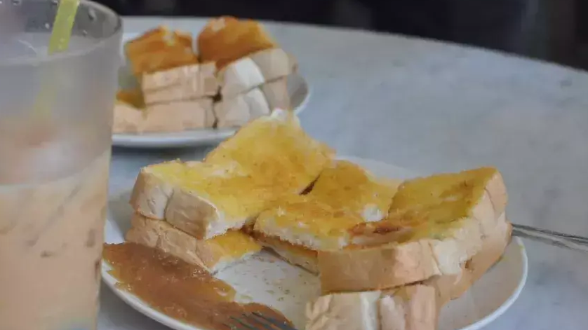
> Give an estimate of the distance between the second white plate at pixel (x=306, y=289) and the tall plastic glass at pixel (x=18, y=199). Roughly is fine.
17 cm
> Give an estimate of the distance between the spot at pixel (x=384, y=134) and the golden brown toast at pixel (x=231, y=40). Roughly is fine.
12 cm
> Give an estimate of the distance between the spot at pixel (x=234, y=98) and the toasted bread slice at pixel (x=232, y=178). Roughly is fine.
15 cm
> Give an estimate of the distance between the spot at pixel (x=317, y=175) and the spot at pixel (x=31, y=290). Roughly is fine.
22 cm
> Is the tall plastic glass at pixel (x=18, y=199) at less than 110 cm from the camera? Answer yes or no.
Yes
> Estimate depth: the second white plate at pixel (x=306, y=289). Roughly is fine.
59 cm
